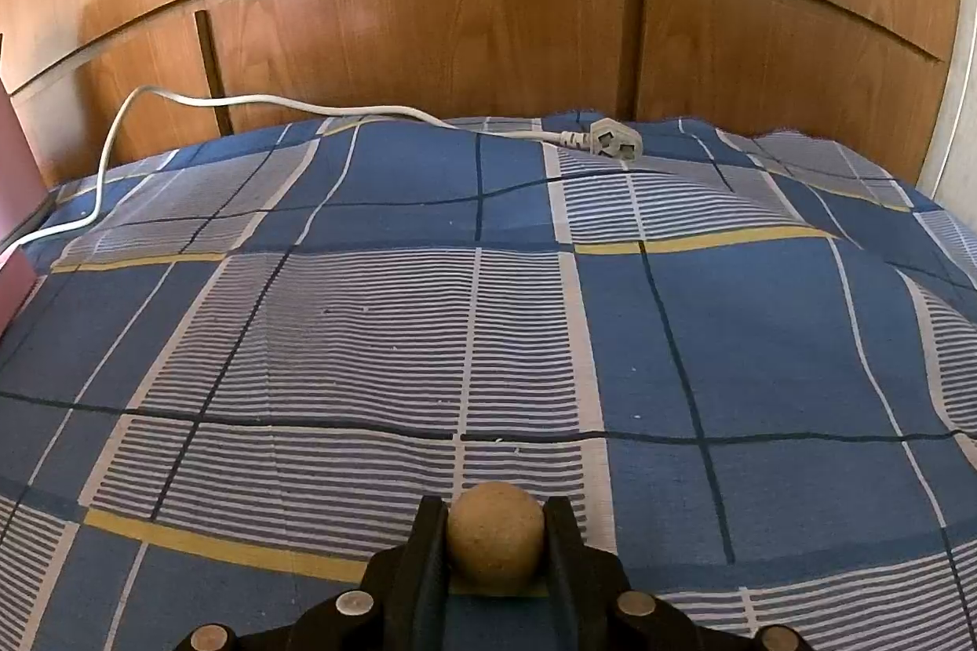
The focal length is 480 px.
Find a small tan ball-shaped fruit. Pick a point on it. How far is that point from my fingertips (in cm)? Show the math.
Where the fingertips would meet: at (498, 516), depth ≈ 12.9 cm
Small tan ball-shaped fruit: at (493, 521), depth ≈ 10.4 cm
Forward = object depth - fingertip depth = 10.4 - 12.9 = -2.5 cm
Right of the fingertips ≈ -0.1 cm
Down from the fingertips ≈ -0.6 cm
Straight-line distance = √(forward² + right² + down²) = √((-2.5)² + (-0.1)² + (-0.6)²) = 2.6 cm
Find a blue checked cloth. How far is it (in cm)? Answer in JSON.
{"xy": [785, 386], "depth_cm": 15.8}
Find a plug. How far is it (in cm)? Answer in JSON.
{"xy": [614, 138], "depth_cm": 27.4}
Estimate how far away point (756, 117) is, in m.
0.36
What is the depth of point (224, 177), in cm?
29.7
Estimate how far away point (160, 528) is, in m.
0.12
